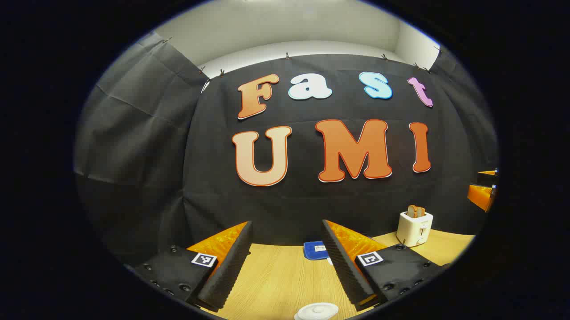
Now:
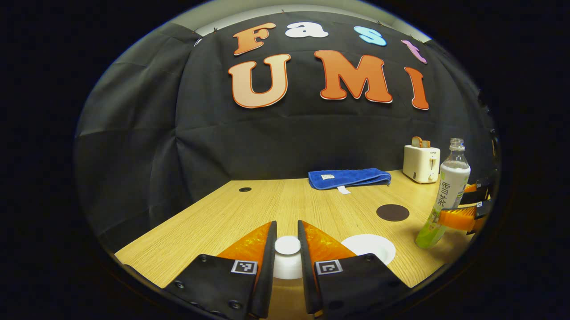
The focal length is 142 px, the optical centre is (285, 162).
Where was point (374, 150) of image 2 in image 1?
[368, 223]
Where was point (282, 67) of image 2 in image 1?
[283, 143]
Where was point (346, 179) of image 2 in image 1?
hidden
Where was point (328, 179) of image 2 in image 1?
[320, 251]
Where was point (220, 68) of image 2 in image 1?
[225, 130]
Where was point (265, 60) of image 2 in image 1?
[267, 133]
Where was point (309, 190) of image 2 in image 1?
[301, 260]
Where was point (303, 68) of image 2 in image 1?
[304, 143]
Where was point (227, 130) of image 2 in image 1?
[231, 200]
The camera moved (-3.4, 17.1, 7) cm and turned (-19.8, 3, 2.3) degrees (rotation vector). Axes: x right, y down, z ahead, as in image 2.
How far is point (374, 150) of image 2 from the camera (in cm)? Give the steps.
In image 1: (368, 223)
Lens distortion: too large to triangulate
Depth ≈ 56.0 cm
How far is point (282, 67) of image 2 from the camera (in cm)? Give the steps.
In image 1: (283, 143)
Lens distortion: too large to triangulate
Depth ≈ 51.7 cm
